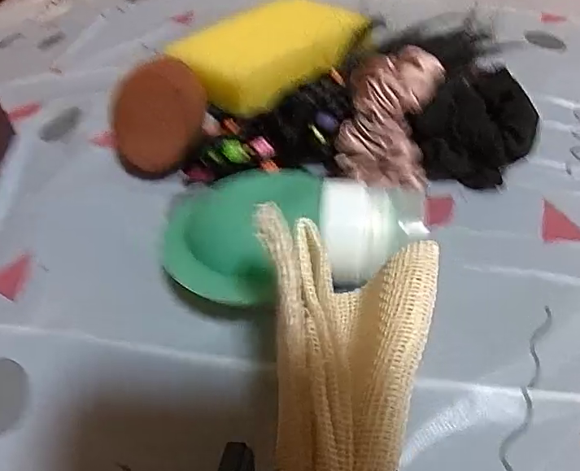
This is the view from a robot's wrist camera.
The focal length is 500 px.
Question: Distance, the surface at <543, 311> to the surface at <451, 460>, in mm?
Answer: Close to 69 millimetres.

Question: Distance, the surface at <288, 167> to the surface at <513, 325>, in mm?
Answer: Close to 113 millimetres.

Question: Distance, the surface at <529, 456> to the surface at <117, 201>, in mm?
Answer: Close to 199 millimetres.

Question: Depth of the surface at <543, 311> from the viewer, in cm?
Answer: 16.5 centimetres.

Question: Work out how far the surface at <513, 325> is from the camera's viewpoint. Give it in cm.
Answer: I'd estimate 16.2 centimetres.

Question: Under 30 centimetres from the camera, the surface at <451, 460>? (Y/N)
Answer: Y

